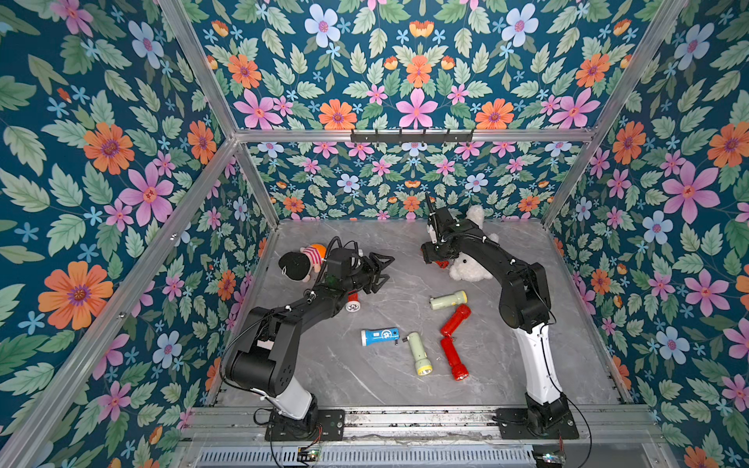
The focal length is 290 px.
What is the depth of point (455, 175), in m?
1.097
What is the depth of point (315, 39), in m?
0.747
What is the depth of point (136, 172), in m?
0.625
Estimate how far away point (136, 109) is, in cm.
61.8
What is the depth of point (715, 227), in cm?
61.7
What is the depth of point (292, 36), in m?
0.742
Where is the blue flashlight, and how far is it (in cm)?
(367, 336), 86.2 cm
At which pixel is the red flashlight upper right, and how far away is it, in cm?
(463, 312), 92.6 cm
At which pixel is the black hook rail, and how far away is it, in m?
(377, 139), 0.937 m
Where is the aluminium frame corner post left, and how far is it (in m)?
(183, 25), 0.708 m
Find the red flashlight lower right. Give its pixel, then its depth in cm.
(460, 371), 80.6 cm
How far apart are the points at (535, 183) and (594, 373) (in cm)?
68.3
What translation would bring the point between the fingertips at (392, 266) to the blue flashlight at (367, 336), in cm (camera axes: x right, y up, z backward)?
-7.6, -20.9, 2.7
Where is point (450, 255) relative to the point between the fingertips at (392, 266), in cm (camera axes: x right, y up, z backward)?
18.8, 3.5, -3.7
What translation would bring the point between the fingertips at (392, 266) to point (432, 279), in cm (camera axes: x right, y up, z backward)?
14.3, -5.4, -15.0
